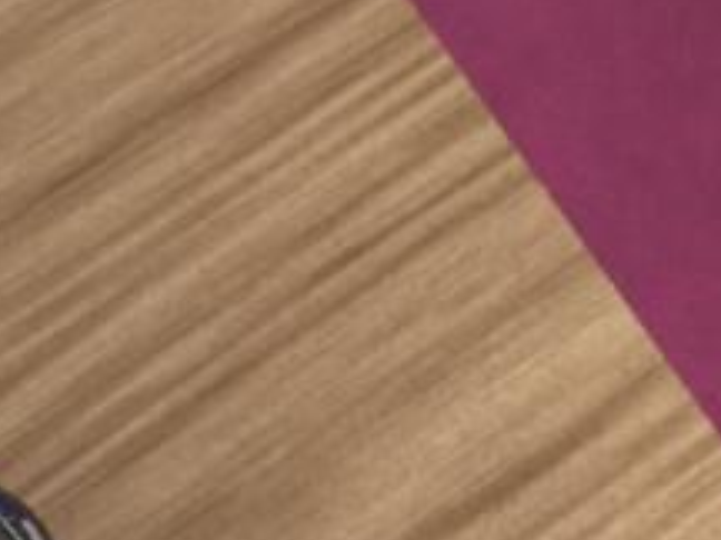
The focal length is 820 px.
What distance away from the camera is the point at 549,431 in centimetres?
22.5

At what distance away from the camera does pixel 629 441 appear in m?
0.23

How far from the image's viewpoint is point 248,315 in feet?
0.69

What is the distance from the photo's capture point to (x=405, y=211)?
228 mm

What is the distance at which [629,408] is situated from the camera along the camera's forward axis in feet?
0.76
